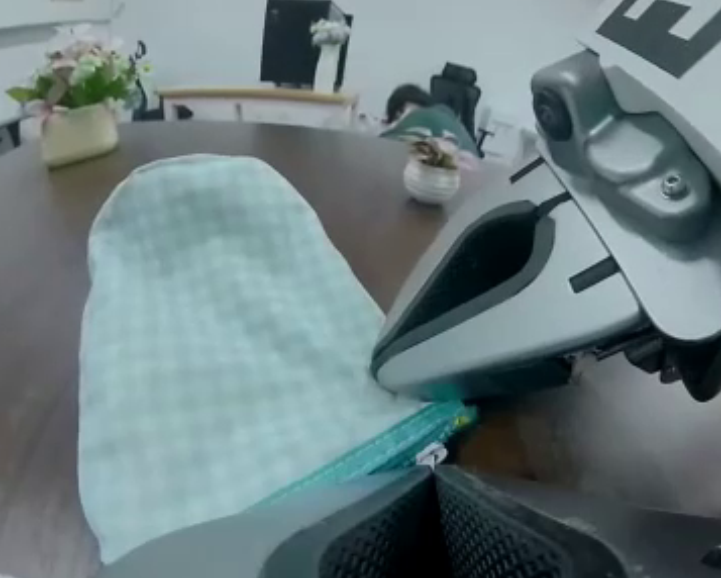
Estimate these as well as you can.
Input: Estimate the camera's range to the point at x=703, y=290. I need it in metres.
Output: Depth: 0.053m.
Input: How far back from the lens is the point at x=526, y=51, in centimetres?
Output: Looks like 235.5cm.
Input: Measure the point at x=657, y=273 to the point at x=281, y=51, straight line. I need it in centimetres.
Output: Somewhere around 195.9cm.
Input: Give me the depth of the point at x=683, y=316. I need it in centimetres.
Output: The point at x=683, y=316 sits about 5.6cm away.
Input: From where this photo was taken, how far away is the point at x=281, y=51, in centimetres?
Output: 146.1cm.
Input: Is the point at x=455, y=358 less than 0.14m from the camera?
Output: yes
